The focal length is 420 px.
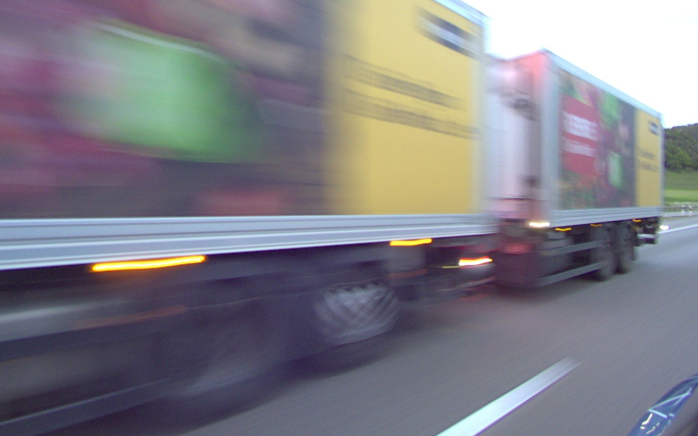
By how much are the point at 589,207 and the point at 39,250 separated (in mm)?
7900

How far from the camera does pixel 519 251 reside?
6.93m

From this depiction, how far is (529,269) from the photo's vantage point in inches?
266

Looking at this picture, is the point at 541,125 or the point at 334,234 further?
the point at 541,125

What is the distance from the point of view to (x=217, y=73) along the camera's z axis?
2.74 meters

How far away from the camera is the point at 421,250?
4.95 meters

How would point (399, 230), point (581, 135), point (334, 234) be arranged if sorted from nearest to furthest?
point (334, 234), point (399, 230), point (581, 135)

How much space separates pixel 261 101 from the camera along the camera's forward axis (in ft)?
9.83

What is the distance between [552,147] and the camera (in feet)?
21.3

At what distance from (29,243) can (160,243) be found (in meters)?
0.62

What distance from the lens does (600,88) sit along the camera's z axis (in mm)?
7970

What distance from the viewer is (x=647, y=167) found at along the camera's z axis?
1017cm

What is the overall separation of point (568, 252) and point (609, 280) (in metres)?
1.97

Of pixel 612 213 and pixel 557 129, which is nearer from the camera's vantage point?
pixel 557 129

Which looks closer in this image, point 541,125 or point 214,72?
point 214,72

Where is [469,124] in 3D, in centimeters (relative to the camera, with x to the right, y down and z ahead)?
(137, -104, 491)

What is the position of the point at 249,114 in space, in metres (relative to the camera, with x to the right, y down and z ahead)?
(-0.71, -0.71, 2.93)

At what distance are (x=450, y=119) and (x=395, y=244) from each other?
4.79ft

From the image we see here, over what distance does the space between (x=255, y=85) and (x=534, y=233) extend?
6.08 m

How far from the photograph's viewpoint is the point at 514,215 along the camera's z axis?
696 cm

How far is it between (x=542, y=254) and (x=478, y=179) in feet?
7.97

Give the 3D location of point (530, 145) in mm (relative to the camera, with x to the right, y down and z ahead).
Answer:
(2783, -1072, 6699)

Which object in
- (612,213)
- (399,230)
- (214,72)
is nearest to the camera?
(214,72)
